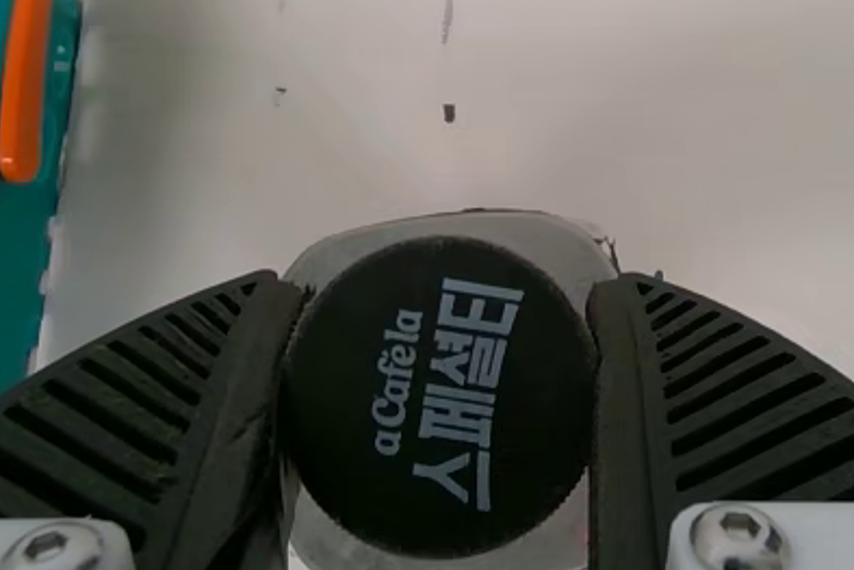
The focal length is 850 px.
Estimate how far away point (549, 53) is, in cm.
30.2
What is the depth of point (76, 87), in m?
0.29
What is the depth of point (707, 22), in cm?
30.9
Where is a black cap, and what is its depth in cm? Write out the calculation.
Position in the image: (441, 376)
Edges: (424, 556), (453, 239)
Apparent size = √((453 - 424)² + (556 - 239)²) = 318 px
Actual size ≈ 3.7 cm
Depth = focal length × actual size / apparent size = 850 × 3.7 / 318 = 9.9 cm
